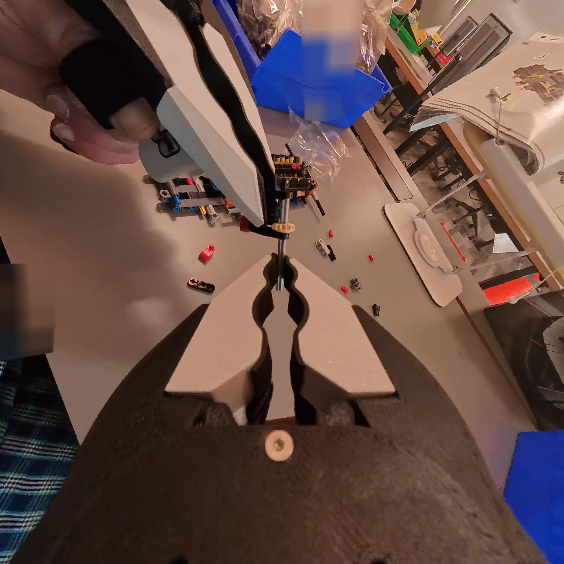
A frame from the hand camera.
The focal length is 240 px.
Check the photo: how much farther is the partly built model @ (290, 177) than the tan gear @ (283, 227)? In m, please. Answer in a sentence.

With the tan gear @ (283, 227) set to zero depth, the partly built model @ (290, 177) sits at 0.160 m.

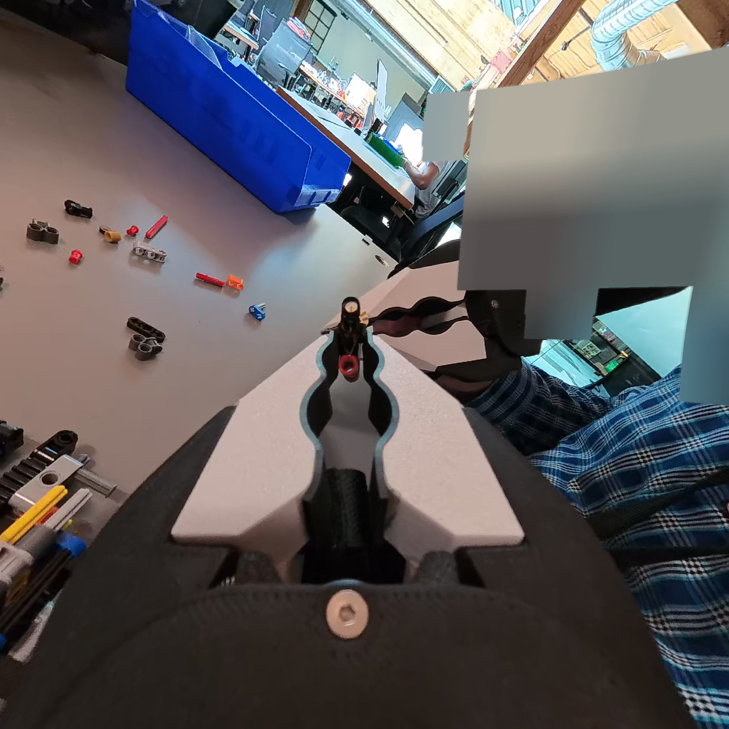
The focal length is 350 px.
Check the photo: how much farther is the grey table @ (48, 139) than the red bush @ (347, 365)? In m, please. Answer in a sentence.

With the red bush @ (347, 365) set to zero depth, the grey table @ (48, 139) sits at 0.146 m.

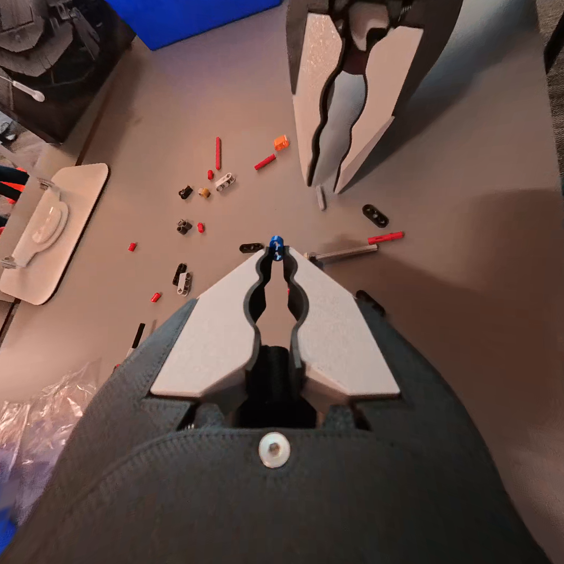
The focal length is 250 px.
Check the photo: how much farther is the white board @ (53, 230) than the plastic bag @ (37, 407)? In m, please. Answer in a sentence.

With the plastic bag @ (37, 407) set to zero depth, the white board @ (53, 230) sits at 0.093 m.

